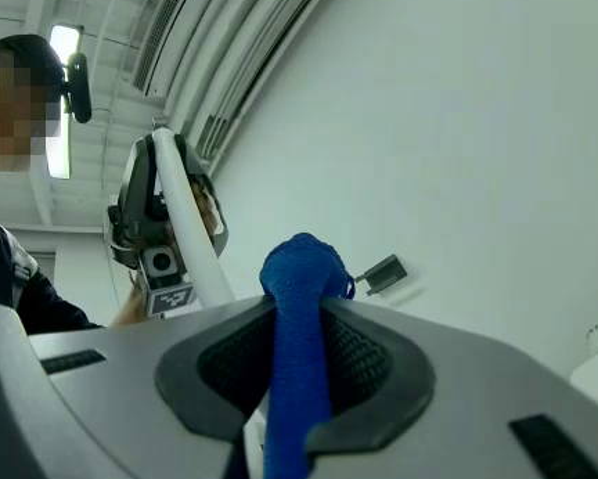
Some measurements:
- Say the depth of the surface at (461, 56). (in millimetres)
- I'd estimate 483 millimetres.
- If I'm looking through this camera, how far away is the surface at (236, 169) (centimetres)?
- 161.2 centimetres or so.
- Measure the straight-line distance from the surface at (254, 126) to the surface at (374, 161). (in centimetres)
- I get 103.9 centimetres.
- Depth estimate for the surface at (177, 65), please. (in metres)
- About 1.001 metres from the camera.
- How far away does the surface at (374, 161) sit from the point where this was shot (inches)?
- About 32.6 inches from the camera.
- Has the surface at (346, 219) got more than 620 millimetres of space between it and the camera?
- Yes
